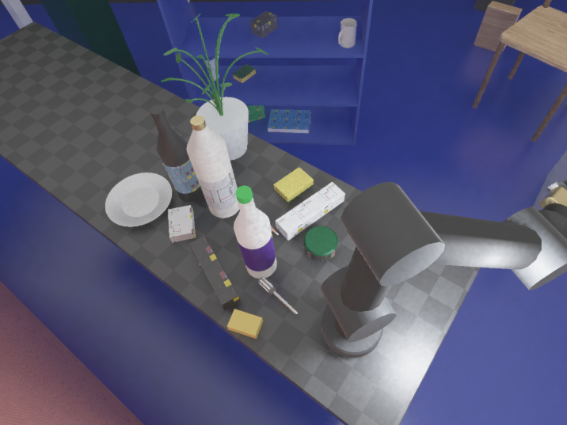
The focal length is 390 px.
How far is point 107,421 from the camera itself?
3.842ft

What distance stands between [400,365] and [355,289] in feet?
0.97

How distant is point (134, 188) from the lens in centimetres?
113.4

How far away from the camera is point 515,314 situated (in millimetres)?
1648

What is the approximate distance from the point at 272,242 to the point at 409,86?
6.572ft

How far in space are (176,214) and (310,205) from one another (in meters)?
0.35

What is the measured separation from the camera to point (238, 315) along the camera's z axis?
2.918 feet

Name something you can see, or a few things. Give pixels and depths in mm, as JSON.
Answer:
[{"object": "sponge", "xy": [293, 185], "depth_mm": 1072}, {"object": "plate", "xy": [138, 199], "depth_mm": 1112}, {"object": "bottle", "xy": [254, 236], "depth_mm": 799}, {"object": "screwdriver", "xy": [273, 291], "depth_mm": 923}]

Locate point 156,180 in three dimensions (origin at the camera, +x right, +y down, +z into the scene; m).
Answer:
(-0.364, -0.091, 1.134)

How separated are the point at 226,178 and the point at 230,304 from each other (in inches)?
11.64

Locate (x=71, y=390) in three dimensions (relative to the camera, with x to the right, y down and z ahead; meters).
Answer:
(-0.619, 0.521, 1.172)

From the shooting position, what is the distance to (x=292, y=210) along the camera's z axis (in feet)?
3.34

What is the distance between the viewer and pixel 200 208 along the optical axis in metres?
1.09

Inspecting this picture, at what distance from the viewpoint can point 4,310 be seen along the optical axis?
1.42 metres

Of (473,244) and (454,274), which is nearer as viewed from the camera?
(473,244)

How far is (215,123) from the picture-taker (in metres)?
1.08

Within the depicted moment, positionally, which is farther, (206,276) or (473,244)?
(206,276)
